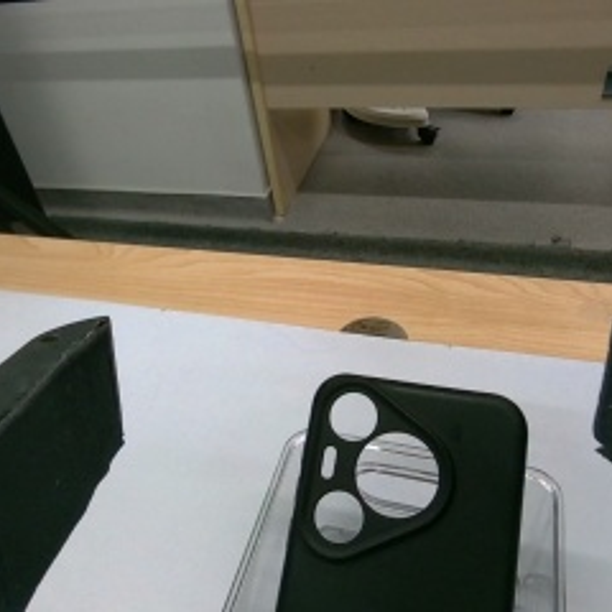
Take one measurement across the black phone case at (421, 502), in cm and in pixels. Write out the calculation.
Real span ≈ 7.5 cm
Edge pixels: (298, 491), (519, 511)
Span in pixels = √((519 - 298)² + (511 - 491)²) = 222 px
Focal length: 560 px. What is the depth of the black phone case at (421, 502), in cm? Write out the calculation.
Depth = focal length · real span / span in pixels = 560 · 7.5 / 222 = 18.9 cm
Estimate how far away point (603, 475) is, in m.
0.266
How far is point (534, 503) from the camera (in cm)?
18.6
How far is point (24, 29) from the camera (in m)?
1.433
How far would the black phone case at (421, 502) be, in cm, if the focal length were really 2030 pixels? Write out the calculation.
Depth = focal length · real span / span in pixels = 2030 · 7.5 / 222 = 68.6 cm
